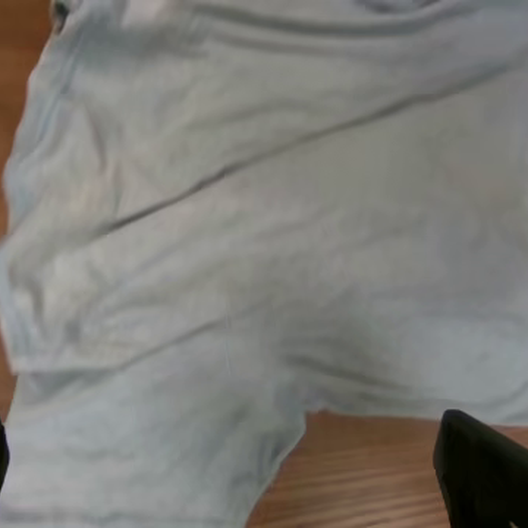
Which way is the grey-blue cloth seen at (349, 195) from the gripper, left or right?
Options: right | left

right

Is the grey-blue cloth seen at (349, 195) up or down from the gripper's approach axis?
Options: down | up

down

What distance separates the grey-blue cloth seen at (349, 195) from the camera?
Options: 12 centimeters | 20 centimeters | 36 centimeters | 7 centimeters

36 centimeters

